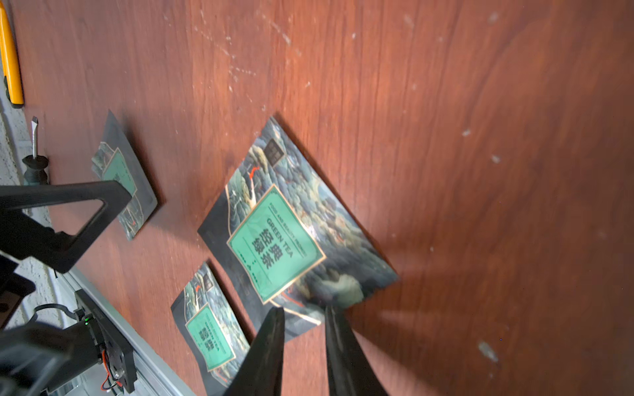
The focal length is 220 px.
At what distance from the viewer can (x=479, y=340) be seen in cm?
7.2

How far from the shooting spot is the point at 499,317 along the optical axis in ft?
0.22

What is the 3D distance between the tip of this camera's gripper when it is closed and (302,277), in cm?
1.7

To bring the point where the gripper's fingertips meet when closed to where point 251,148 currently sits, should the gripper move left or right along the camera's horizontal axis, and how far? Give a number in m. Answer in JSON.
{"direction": "left", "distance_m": 0.027}

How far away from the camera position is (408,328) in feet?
0.27

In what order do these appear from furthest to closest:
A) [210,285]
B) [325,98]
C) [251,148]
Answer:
[210,285] → [251,148] → [325,98]

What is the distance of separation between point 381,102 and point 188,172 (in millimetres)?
119

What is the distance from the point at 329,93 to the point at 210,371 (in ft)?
0.65

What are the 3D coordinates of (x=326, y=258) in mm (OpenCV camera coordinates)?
(9, 26, 96)

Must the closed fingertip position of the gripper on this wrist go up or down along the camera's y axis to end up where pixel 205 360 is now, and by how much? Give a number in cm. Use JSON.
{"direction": "down", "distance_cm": 7.0}

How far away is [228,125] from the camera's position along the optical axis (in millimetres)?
113

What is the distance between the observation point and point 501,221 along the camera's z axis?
0.206ft

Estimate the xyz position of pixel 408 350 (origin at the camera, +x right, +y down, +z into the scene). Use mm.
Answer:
(39, 56, 85)

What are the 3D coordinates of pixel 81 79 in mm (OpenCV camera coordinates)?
(-208, -99, 205)

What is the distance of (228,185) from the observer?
0.397 feet

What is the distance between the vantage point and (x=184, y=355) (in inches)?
7.83

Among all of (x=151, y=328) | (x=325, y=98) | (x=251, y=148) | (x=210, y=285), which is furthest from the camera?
(x=151, y=328)

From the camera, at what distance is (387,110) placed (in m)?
0.07

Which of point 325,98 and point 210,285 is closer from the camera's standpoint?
point 325,98

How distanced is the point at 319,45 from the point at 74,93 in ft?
0.91

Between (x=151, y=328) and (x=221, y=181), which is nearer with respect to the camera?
(x=221, y=181)

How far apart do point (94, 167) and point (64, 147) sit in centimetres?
12.0

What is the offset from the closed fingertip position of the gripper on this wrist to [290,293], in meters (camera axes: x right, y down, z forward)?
(-0.008, -0.004, 0.016)

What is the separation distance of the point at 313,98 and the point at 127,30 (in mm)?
151

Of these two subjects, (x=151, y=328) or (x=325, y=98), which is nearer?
(x=325, y=98)

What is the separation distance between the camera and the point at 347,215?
3.43 inches

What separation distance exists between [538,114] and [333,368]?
0.318 feet
